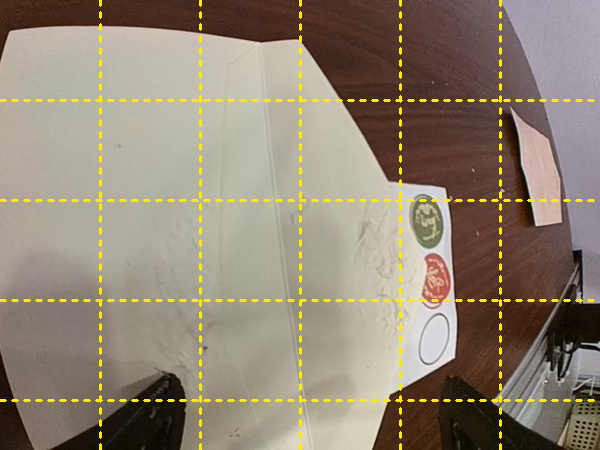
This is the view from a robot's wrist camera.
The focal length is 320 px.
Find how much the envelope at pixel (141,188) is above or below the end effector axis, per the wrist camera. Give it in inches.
2.4 inches up.
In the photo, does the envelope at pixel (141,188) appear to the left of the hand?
Yes.
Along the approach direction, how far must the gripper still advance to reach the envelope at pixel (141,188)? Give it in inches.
1.2 inches.
